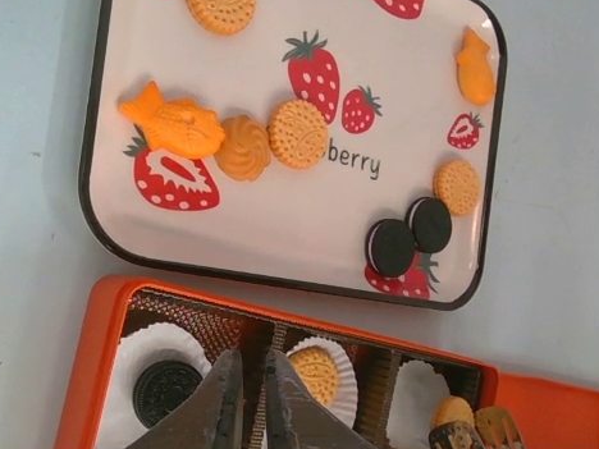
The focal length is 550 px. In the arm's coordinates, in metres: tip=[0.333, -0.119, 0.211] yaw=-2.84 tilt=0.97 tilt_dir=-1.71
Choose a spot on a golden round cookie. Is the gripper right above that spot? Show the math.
Golden round cookie: pixel (298, 134)
Where the gripper would land: (74, 319)
Error right in the picture ≈ 0.148 m
Error up in the picture ≈ 0.122 m
Picture right, in the arm's axes = (cos(yaw), sin(yaw)) = (cos(-2.84), sin(-2.84)) = (-0.955, -0.297)
Picture up, in the arm's axes = (-sin(yaw), cos(yaw)) = (0.297, -0.955)
Move = error right × picture right + error up × picture up = 0.148 × (-0.955, -0.297) + 0.122 × (0.297, -0.955) = (-0.105, -0.160) m
Target = tip + move = (0.333, -0.119) + (-0.105, -0.160) = (0.228, -0.279) m
Length of the move = √((-0.105)² + (-0.160)²) = 0.191 m
Lined up (within 0.02 m)? 0.191 ≥ 0.02, so no
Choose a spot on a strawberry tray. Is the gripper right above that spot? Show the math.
Strawberry tray: pixel (352, 49)
Where the gripper would land: (74, 319)
Error right in the picture ≈ 0.204 m
Error up in the picture ≈ 0.195 m
Picture right, in the arm's axes = (cos(yaw), sin(yaw)) = (cos(-2.84), sin(-2.84)) = (-0.955, -0.297)
Picture up, in the arm's axes = (-sin(yaw), cos(yaw)) = (0.297, -0.955)
Move = error right × picture right + error up × picture up = 0.204 × (-0.955, -0.297) + 0.195 × (0.297, -0.955) = (-0.137, -0.247) m
Target = tip + move = (0.333, -0.119) + (-0.137, -0.247) = (0.196, -0.366) m
Length of the move = √((-0.137)² + (-0.247)²) = 0.282 m
Lined up (within 0.02 m)? 0.282 ≥ 0.02, so no
